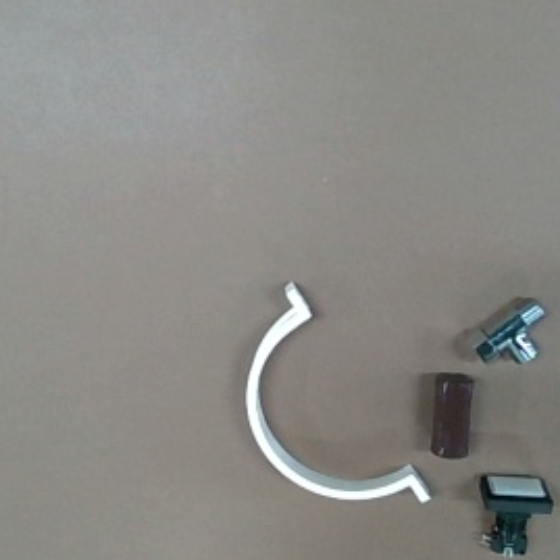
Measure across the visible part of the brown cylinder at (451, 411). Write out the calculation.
Physical size ≈ 6.4 cm
Edge pixels: (448, 457), (455, 374)
Apparent size = √((455 - 448)² + (457 - 374)²) = 83 px
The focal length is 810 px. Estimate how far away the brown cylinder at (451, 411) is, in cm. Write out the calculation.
Depth = focal length × physical size / apparent size = 810 × 6.4 / 83 = 62.5 cm
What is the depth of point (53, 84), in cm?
61.5
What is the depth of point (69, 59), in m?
0.611
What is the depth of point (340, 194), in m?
0.613
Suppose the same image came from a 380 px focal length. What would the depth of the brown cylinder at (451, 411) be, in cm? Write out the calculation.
Depth = focal length × physical size / apparent size = 380 × 6.4 / 83 = 29.3 cm
